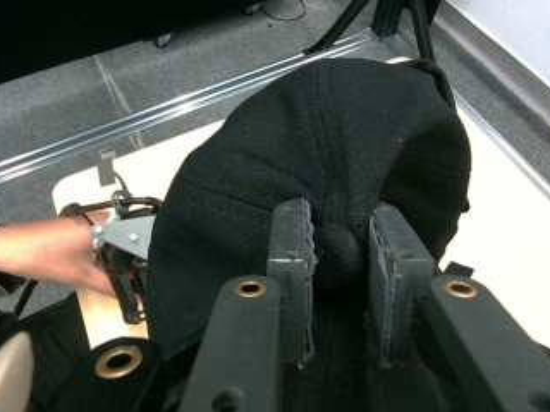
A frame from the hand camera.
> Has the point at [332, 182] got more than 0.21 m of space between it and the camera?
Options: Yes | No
No
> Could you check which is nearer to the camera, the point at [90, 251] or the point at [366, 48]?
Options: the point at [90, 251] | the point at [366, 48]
the point at [90, 251]
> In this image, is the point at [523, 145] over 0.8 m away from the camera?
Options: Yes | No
Yes
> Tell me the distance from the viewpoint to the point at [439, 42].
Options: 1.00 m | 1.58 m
1.58 m
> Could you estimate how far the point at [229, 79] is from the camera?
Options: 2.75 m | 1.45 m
1.45 m
